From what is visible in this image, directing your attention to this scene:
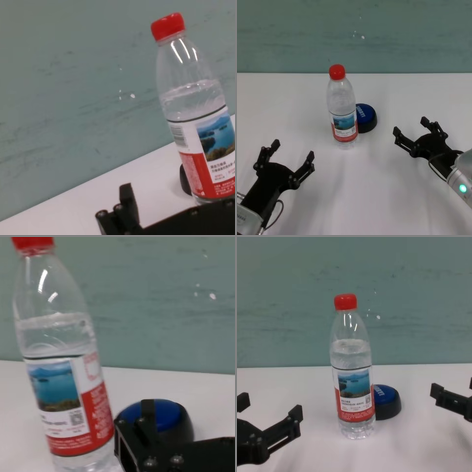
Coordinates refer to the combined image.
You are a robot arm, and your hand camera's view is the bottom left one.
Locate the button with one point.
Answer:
(157, 416)

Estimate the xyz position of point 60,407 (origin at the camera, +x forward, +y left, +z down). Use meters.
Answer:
(0.262, 0.046, 0.043)

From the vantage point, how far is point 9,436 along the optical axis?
0.421 m

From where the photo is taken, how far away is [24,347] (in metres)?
0.260

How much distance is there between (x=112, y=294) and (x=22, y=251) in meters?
0.337

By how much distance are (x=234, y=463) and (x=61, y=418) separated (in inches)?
7.18

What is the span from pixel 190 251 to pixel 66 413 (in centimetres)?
32.7

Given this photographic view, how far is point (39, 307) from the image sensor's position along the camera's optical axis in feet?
0.828

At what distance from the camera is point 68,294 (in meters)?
0.261

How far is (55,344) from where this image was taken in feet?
0.822

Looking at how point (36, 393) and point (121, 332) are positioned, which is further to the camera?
point (121, 332)

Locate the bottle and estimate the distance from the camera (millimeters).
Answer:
[63,372], 255 millimeters

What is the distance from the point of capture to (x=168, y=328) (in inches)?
21.12

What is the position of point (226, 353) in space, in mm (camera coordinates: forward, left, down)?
(488, -170, -2)

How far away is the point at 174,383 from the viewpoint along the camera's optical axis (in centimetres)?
49.7

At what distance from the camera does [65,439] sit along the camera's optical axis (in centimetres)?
26.9

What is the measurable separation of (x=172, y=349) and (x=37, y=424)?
25.1 centimetres

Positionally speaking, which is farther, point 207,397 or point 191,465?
point 207,397

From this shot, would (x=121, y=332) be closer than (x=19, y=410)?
No
